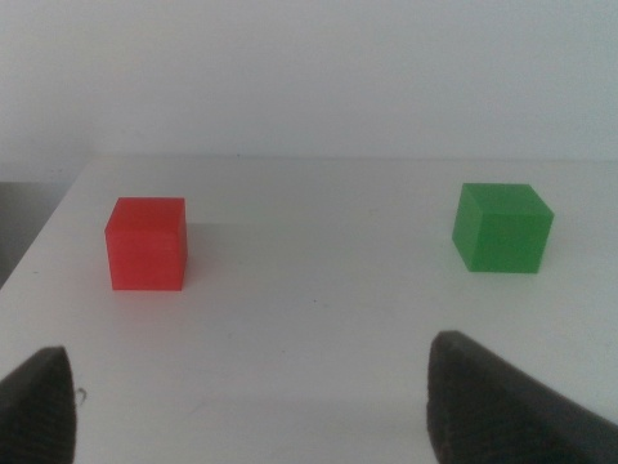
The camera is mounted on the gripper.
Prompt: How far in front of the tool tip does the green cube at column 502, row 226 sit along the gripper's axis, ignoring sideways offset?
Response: 28.9 cm.

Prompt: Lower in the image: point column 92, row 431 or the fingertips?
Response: Point column 92, row 431.

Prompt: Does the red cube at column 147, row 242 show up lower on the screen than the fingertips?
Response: No.

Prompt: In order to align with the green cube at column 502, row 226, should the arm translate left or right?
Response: Right.

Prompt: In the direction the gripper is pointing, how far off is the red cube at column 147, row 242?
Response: 27.2 cm.

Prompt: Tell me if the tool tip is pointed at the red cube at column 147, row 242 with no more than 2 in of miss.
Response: No.

